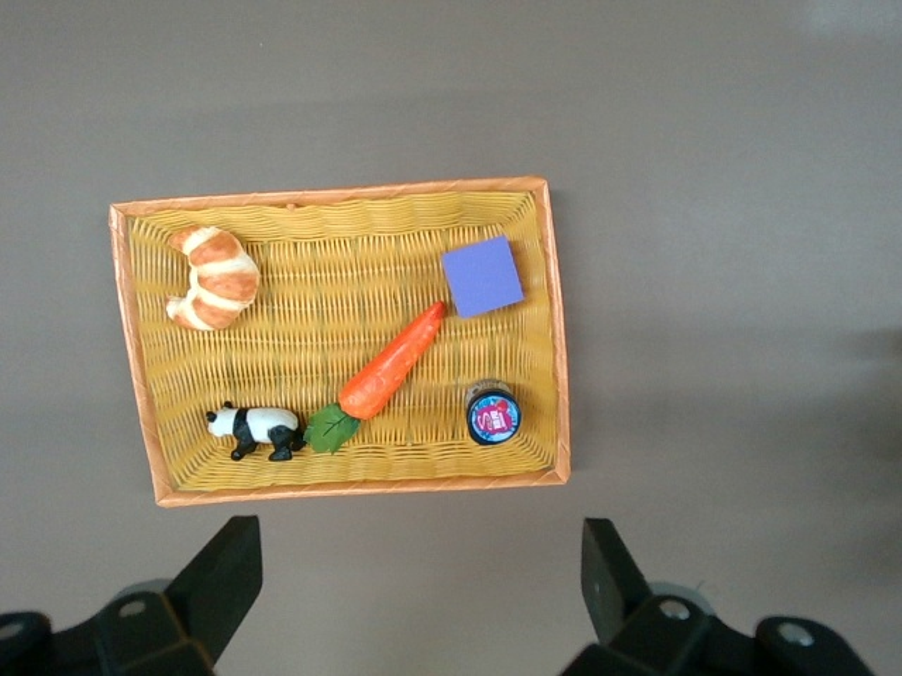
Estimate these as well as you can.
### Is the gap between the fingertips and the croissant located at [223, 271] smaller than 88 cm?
yes

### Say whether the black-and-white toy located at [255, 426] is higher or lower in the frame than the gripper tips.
higher

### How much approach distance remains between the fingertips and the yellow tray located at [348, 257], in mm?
395 mm

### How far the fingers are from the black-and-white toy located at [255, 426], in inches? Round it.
16 in

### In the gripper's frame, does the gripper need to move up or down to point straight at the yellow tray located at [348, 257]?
up

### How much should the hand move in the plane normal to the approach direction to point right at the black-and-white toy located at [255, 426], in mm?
left 186 mm, down 51 mm

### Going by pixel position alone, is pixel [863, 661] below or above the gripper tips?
below

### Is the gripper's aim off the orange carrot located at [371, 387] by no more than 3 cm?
no

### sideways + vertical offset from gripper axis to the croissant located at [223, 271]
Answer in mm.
left 204 mm, up 99 mm

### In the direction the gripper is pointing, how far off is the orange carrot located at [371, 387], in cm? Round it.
36 cm

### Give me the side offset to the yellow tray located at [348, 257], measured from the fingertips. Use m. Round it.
left 0.10 m

